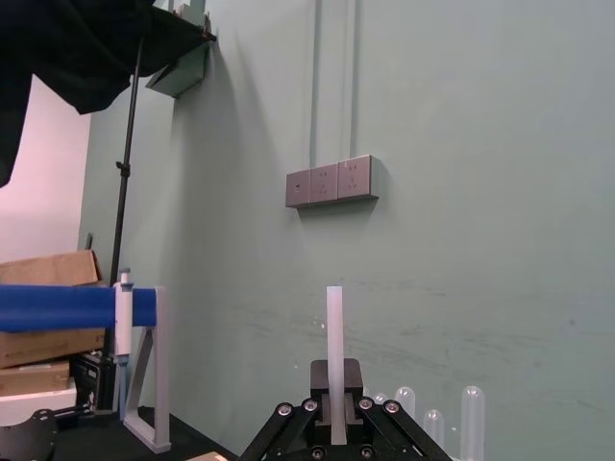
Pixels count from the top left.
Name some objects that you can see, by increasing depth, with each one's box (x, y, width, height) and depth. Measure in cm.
1. clear plastic test tube: [460, 386, 25, 75], 25.1 cm
2. clear plastic test tube: [423, 409, 22, 40], 26.1 cm
3. clear plastic test tube: [395, 386, 21, 33], 27.6 cm
4. blue cylinder: [0, 285, 157, 47], 54.8 cm
5. wall power socket: [285, 156, 95, 52], 83.5 cm
6. black cloth: [0, 0, 206, 187], 111.4 cm
7. cardboard box: [0, 379, 77, 47], 143.7 cm
8. cardboard box: [0, 361, 69, 36], 153.3 cm
9. cardboard box: [0, 251, 104, 118], 167.8 cm

